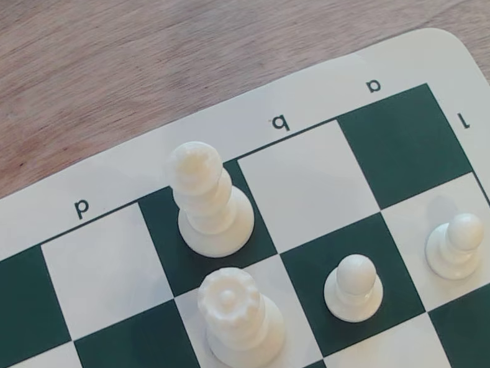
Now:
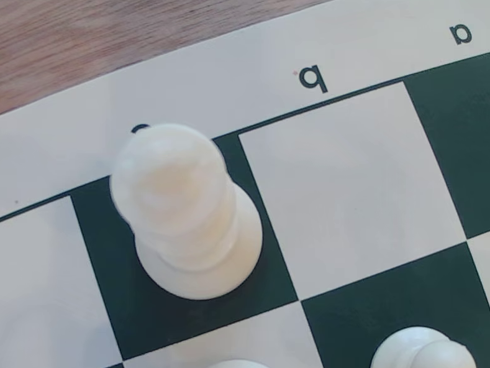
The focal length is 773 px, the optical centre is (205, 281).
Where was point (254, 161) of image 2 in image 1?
[247, 175]
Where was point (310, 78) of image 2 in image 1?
[279, 122]
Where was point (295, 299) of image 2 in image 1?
[276, 253]
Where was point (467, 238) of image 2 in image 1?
[380, 209]
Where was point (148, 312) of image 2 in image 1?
[187, 267]
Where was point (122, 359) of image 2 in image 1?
[173, 296]
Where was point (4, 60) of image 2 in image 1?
[89, 124]
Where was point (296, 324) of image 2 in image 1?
[277, 268]
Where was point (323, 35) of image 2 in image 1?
[287, 95]
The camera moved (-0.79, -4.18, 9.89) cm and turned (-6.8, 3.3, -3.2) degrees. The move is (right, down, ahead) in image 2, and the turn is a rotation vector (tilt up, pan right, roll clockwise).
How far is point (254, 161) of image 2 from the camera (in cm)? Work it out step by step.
Same point in image 1: (247, 175)
Lens distortion: small
With the camera's turn undone = (247, 175) rotated by (6.8, -3.3, 3.2) degrees = (211, 81)
Parallax in y = 81 − 161 = -80 px
Pixels from centre = 81 − 281 = -200 px
Depth = (focal length × move down − pixels from centre × move ahead) ÷ parallax = (773 × (-4.18) − (-200) × 9.89) ÷ (-80) = (-3231.14 − (-1978)) ÷ (-80) = -1253.14 ÷ (-80) = 15.7 cm
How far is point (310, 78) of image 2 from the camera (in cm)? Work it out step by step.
Same point in image 1: (279, 122)
Lens distortion: too large to triangulate
Depth by eye ≈ 15.7 cm
